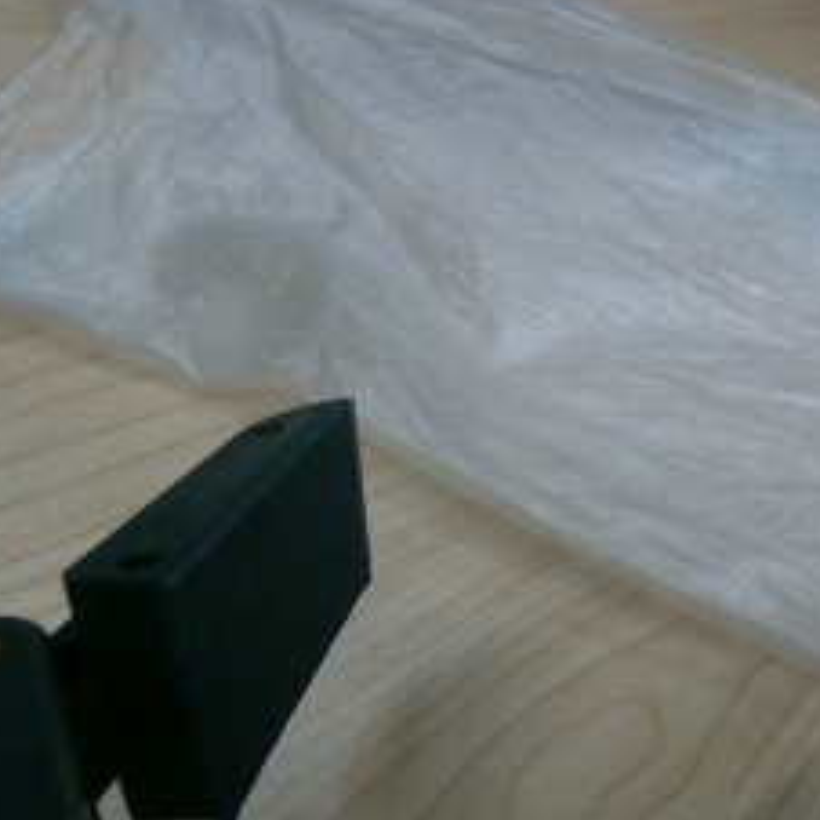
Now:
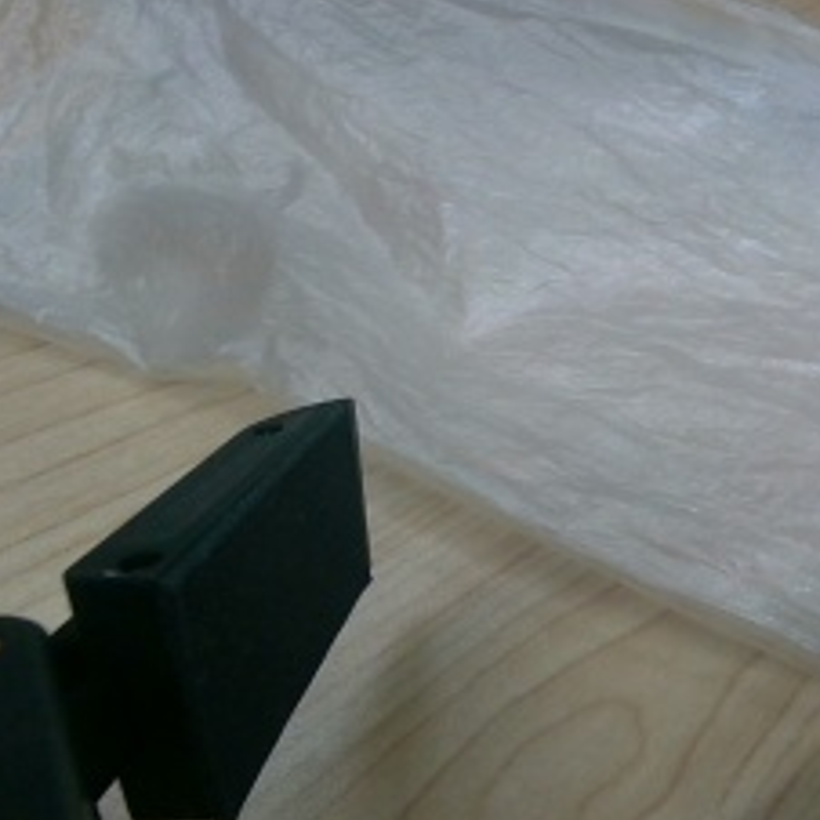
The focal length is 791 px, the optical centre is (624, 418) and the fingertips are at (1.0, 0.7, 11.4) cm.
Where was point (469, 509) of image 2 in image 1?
[505, 516]
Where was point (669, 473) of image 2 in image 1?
[687, 490]
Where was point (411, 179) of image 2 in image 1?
[451, 217]
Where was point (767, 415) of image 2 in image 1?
[775, 441]
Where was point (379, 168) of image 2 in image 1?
[421, 207]
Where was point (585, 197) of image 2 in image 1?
[609, 241]
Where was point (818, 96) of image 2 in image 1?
[819, 159]
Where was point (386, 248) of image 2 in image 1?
[426, 279]
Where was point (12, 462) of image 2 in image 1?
[70, 463]
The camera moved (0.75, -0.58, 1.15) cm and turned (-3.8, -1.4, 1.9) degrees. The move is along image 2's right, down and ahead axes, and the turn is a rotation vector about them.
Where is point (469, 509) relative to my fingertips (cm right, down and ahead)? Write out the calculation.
Match in image 1: (505, 516)
Lens distortion: small
With the camera's turn undone = (505, 516) rotated by (3.8, 1.4, -1.9) degrees = (528, 466)
Parallax in x = 528 − 469 = 59 px
Pixels from centre = 528 − 624 = -96 px
Depth = (focal length × move right − pixels from centre × move ahead) ÷ parallax = (791 × 0.75 − (-96) × 1.15) ÷ 59 = (593.25 − (-110.4)) ÷ 59 = 703.65 ÷ 59 = 11.9 cm
Right of the camera = (x − centre x) × depth ÷ focal length = (469 − 624) × 11.9 ÷ 791 = -2.3 cm
Down from the camera = (y − centre y) × depth ÷ focal length = (509 − 418) × 11.9 ÷ 791 = 1.4 cm
Offset = (right, down, depth) − fingertips = (-2.3, 1.4, 11.9) − (1.0, 0.7, 11.4) = (-3.3, 0.7, 0.5) cm
Would the fingertips close on that exact spot? maybe
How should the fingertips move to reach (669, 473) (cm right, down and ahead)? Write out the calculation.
Match in image 1: (687, 490)
Lens distortion: small
With the camera's turn undone = (687, 490) rotated by (3.8, 1.4, -1.9) degrees = (708, 435)
Parallax in x = 708 − 669 = 39 px
Pixels from centre = 708 − 624 = 84 px
Depth = (focal length × move right − pixels from centre × move ahead) ÷ parallax = (791 × 0.75 − 84 × 1.15) ÷ 39 = (593.25 − 96.6) ÷ 39 = 496.65 ÷ 39 = 12.7 cm
Right of the camera = (x − centre x) × depth ÷ focal length = (669 − 624) × 12.7 ÷ 791 = 0.7 cm
Down from the camera = (y − centre y) × depth ÷ focal length = (473 − 418) × 12.7 ÷ 791 = 0.9 cm
Offset = (right, down, depth) − fingertips = (0.7, 0.9, 12.7) − (1.0, 0.7, 11.4) = (-0.3, 0.2, 1.3) cm
Would the fingertips close on that exact spot? maybe
